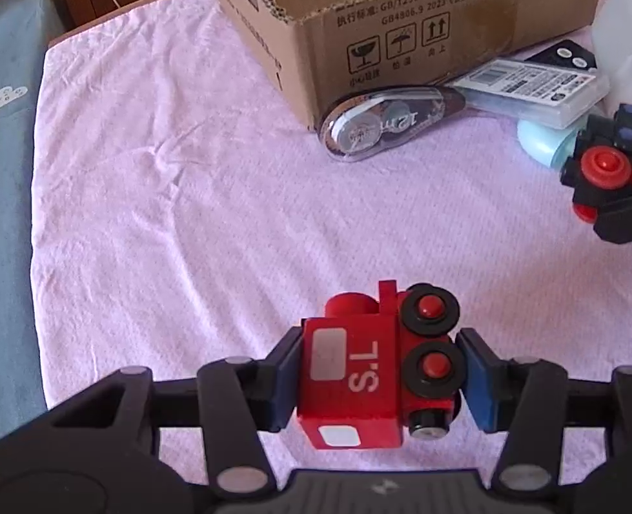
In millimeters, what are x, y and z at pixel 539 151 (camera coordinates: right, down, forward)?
(117, -55, 229)

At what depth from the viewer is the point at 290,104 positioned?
27.8 cm

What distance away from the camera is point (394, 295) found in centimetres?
14.5

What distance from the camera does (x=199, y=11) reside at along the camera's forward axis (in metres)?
0.380

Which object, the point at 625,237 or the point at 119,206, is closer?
the point at 625,237

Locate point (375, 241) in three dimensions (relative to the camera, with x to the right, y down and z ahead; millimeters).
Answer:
(28, -7, 227)

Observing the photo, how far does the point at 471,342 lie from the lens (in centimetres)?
12.8

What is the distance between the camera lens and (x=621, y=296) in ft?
0.624

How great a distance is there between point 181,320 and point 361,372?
0.114m

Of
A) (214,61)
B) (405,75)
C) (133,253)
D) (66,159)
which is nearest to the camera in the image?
(133,253)

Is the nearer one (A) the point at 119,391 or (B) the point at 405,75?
(A) the point at 119,391

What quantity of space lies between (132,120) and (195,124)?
0.177 feet

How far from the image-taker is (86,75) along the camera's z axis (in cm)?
34.4

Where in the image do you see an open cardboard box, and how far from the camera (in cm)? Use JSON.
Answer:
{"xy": [454, 4], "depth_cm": 23.5}

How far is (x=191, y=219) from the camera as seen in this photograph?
0.819 ft

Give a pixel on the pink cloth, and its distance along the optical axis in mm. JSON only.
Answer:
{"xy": [183, 228], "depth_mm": 246}

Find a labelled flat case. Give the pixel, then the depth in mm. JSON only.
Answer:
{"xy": [532, 86], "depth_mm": 232}

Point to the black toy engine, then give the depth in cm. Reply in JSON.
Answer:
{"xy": [631, 164], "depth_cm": 14.3}

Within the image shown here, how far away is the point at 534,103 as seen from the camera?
0.717 ft

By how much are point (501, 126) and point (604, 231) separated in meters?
0.131

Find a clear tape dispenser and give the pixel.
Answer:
[390,116]

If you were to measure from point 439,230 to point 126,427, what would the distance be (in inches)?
7.19

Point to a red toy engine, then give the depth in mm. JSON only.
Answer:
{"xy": [370, 377], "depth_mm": 132}
